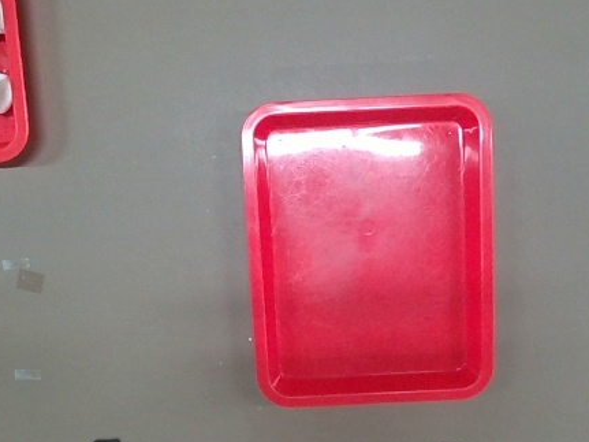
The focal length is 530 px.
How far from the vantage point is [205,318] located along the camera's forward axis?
2.002 ft

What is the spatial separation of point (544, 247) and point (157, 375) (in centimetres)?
47.1

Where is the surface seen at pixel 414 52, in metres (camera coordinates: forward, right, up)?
(0.584, 0.131, 0.182)

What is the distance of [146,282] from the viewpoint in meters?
0.61

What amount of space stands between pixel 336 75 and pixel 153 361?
0.39 metres

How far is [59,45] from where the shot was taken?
0.60m

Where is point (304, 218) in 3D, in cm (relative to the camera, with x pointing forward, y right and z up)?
(59.7, 1.1, 0.2)

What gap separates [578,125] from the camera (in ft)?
1.90

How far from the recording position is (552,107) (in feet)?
1.90

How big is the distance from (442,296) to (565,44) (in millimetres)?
305

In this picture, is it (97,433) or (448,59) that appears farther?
(97,433)

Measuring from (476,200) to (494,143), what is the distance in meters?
0.07

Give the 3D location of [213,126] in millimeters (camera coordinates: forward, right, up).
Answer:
(599, -88, 103)

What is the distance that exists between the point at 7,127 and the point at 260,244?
1.019 ft

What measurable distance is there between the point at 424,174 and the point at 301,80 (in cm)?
17.0

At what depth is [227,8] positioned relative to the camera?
59.2 cm

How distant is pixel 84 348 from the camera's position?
0.62m

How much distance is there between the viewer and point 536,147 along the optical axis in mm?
581

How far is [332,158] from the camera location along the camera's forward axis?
592 mm
